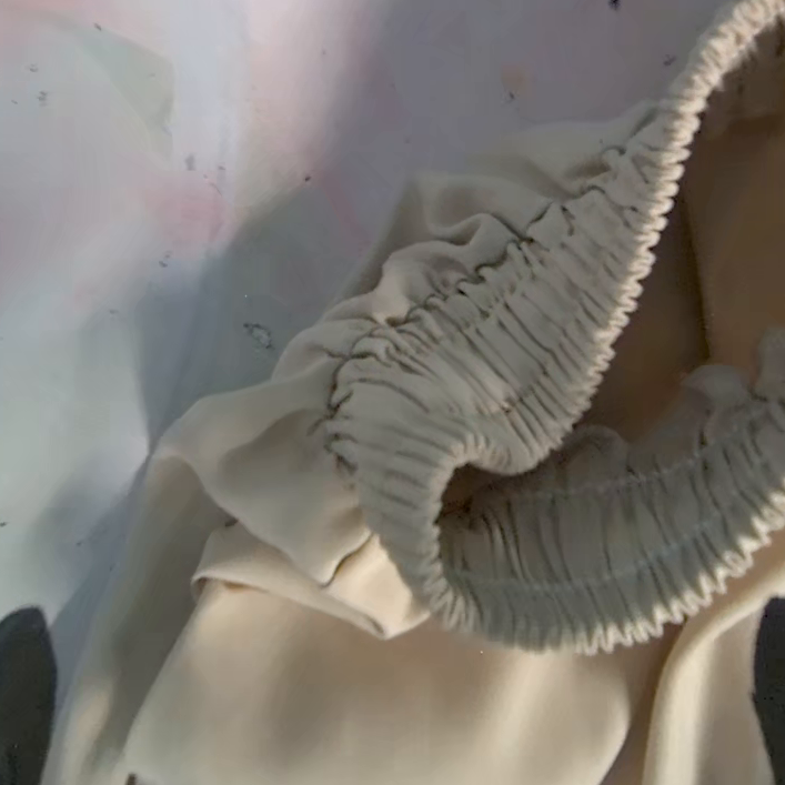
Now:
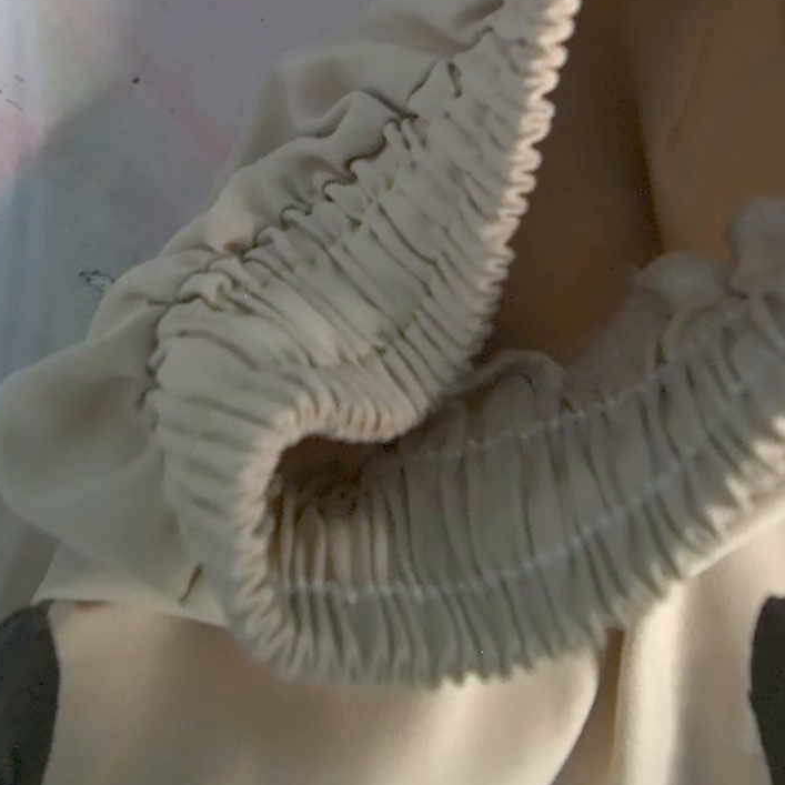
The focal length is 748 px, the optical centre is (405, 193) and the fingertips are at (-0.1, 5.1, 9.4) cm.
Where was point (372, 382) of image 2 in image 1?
[503, 432]
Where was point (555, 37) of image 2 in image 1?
[660, 210]
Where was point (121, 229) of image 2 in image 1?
[280, 292]
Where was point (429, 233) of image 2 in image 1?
[549, 329]
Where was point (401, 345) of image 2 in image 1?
[522, 409]
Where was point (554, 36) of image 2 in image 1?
[659, 209]
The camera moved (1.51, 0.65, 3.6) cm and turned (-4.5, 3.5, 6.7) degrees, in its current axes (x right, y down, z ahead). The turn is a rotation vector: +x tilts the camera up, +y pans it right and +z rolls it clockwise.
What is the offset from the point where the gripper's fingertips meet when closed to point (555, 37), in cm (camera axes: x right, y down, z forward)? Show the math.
Same point in image 1: (660, 210)
Lens distortion: small, but non-square pixels can throw off triangulation
Depth ≈ 9.6 cm
Right of the camera = (x − centre x) × depth ÷ focal length = (555 − 405) × 9.6 ÷ 748 = 1.9 cm
Down from the camera = (y − centre y) × depth ÷ focal length = (37 − 193) × 9.6 ÷ 748 = -2.0 cm
From the fingertips = (right, down, depth) − fingertips = (1.9, -2.0, 9.6) − (-0.1, 5.1, 9.4) = (2.0, -7.1, 0.2) cm
Between the fingers? no
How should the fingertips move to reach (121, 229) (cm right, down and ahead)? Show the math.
Same point in image 1: (280, 292)
Lens distortion: small
Without the rotation = (280, 292) rotated by (4.5, -3.5, -6.7) degrees = (243, 250)
Parallax in x = 243 − 121 = 122 px
Pixels from centre = 243 − 405 = -162 px
Depth = (focal length × move right − pixels from centre × move ahead) ÷ parallax = (748 × 1.51 − (-162) × 3.6) ÷ 122 = (1129.48 − (-583.2)) ÷ 122 = 1712.68 ÷ 122 = 14.0 cm
Right of the camera = (x − centre x) × depth ÷ focal length = (121 − 405) × 14.0 ÷ 748 = -5.3 cm
Down from the camera = (y − centre y) × depth ÷ focal length = (229 − 193) × 14.0 ÷ 748 = 0.7 cm
From the fingertips = (right, down, depth) − fingertips = (-5.3, 0.7, 14.0) − (-0.1, 5.1, 9.4) = (-5.2, -4.4, 4.6) cm
Between the fingers? no
